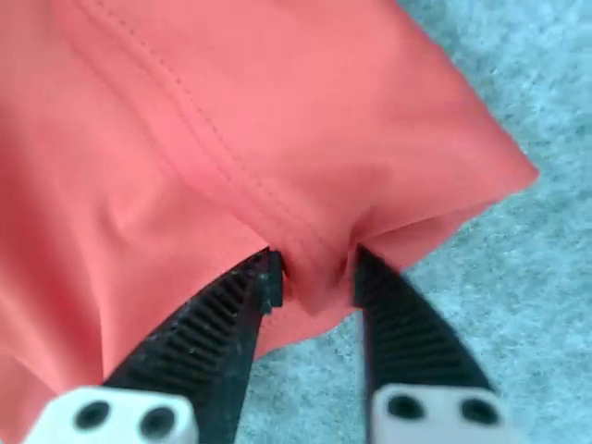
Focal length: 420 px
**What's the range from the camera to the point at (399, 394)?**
Approximately 7.6 cm.

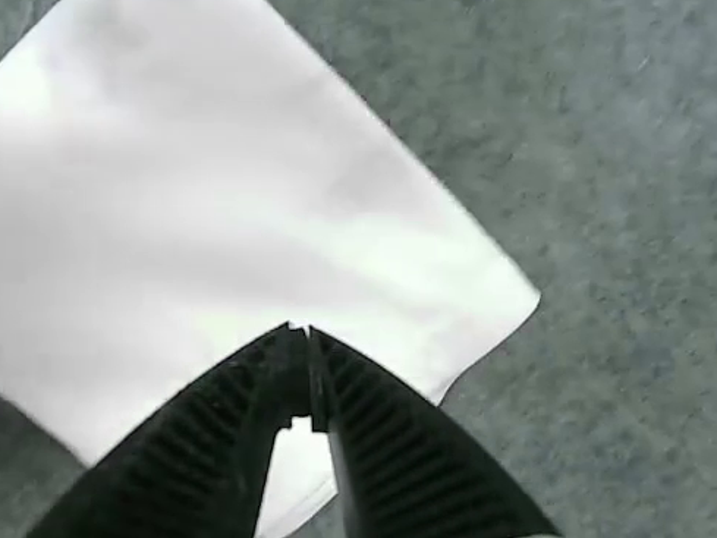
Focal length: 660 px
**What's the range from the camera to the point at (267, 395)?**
Approximately 11.4 cm.

